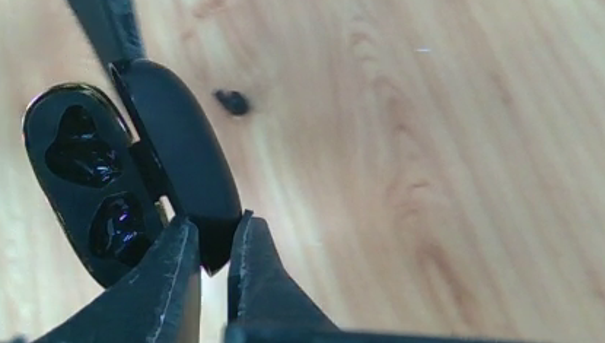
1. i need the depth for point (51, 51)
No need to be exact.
It's 490 mm away.
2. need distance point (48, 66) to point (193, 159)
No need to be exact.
Just about 403 mm.
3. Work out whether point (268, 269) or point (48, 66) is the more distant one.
Point (48, 66) is the farther one.
